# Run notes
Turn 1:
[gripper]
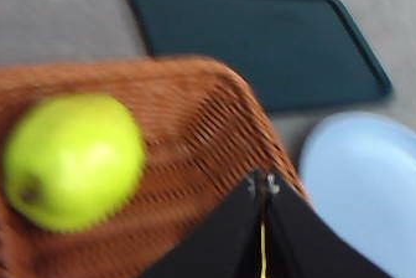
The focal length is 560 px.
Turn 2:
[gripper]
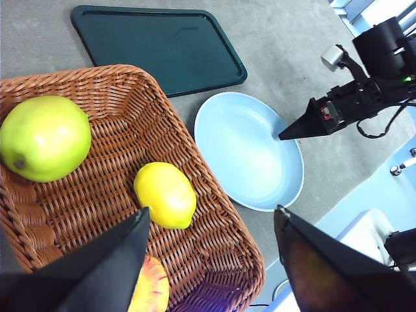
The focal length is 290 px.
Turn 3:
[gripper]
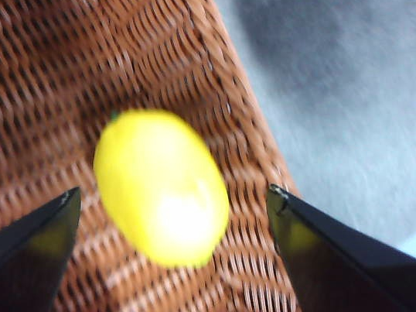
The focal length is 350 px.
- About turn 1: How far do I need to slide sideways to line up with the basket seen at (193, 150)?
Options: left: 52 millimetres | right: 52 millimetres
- left: 52 millimetres
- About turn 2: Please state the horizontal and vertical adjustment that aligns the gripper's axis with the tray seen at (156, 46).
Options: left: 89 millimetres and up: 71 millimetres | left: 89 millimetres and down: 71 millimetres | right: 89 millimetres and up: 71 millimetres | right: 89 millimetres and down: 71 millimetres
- left: 89 millimetres and up: 71 millimetres
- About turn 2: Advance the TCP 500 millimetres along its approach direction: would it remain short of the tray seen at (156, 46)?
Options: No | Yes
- No
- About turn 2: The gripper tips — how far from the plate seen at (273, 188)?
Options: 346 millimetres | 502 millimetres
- 346 millimetres
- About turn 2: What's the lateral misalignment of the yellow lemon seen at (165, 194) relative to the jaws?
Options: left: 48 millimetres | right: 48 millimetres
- left: 48 millimetres
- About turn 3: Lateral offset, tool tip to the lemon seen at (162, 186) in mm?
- Left: 5 millimetres.
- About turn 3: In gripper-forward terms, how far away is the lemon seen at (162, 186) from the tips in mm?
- 19 millimetres.
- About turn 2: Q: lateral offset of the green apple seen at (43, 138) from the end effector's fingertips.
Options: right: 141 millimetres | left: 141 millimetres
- left: 141 millimetres
